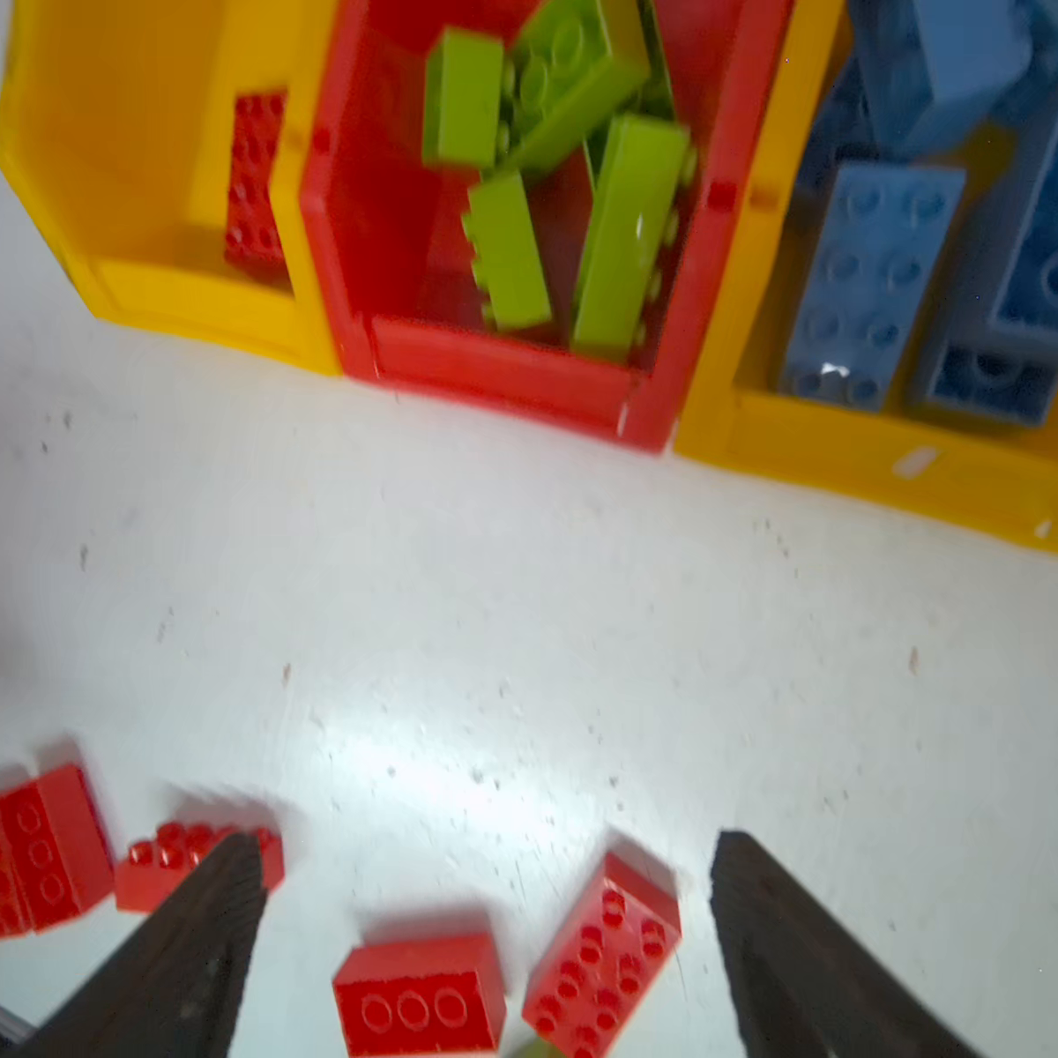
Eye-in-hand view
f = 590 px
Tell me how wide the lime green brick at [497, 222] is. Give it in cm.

roughly 2.2 cm

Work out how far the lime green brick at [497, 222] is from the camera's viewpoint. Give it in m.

It's 0.204 m away.

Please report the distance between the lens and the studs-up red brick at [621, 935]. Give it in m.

That's 0.215 m.

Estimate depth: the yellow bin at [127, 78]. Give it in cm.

I'd estimate 23.5 cm.

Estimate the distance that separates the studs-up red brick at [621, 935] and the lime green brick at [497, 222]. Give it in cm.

It comes to 24.1 cm.

